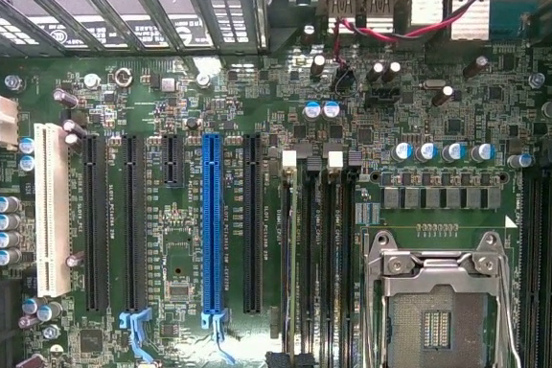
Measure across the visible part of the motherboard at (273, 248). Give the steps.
True span ~ 26.7 cm
Edges: (11, 252), (519, 245)
Apparent span = sqrt((519 - 11)**2 + (252 - 245)**2) = 508 px
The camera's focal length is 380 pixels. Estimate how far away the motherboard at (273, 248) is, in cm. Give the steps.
Distance = focal length * true span / apparent span = 380 * 26.7 / 508 = 20.0 cm
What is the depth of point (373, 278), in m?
0.195
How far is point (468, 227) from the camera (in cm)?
19.6
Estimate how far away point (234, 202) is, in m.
0.198
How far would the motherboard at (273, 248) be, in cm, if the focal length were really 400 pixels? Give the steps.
Distance = focal length * true span / apparent span = 400 * 26.7 / 508 = 21.0 cm
